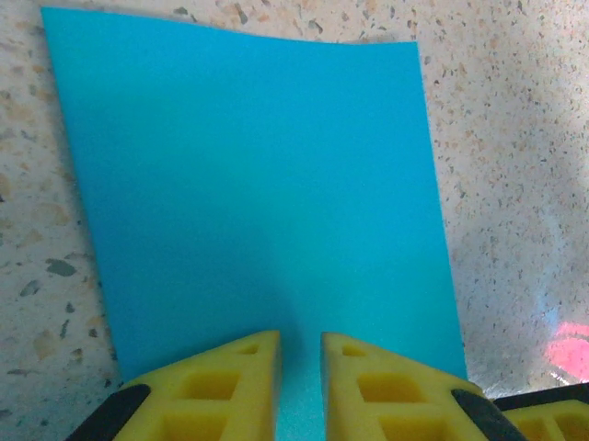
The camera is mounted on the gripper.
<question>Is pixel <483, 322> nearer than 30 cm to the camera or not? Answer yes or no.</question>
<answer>Yes</answer>
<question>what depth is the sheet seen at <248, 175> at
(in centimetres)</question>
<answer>8.8 cm</answer>
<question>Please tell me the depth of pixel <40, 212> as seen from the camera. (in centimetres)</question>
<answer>6.6 cm</answer>
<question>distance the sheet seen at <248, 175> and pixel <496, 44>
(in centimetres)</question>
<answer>12.3 cm</answer>
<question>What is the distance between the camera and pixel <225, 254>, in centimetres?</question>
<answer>8.6 cm</answer>
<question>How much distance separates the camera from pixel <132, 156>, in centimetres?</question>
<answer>7.4 cm</answer>
